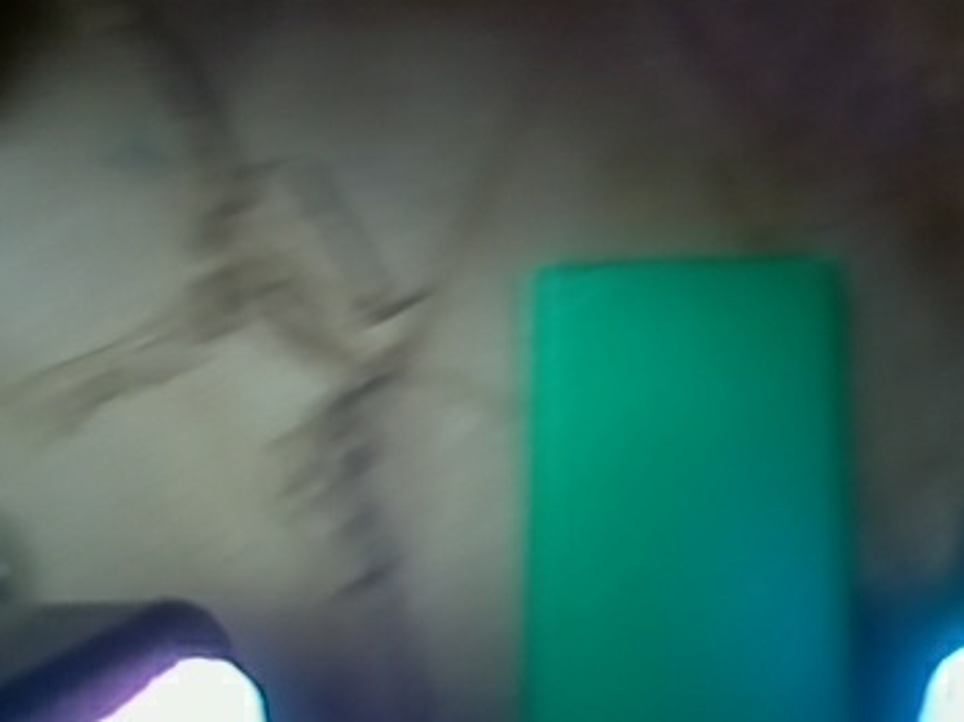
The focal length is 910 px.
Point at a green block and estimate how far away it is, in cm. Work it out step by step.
Pixel: (687, 566)
Endpoints: (527, 615), (849, 608)
Span in pixels = √((849 - 527)² + (615 - 608)²) = 322 px
Actual span ≈ 3.0 cm
Depth = focal length × actual span / span in pixels = 910 × 3.0 / 322 = 8.5 cm
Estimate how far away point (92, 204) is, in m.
0.099
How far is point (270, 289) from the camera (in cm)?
9.9
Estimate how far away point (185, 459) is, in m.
0.097
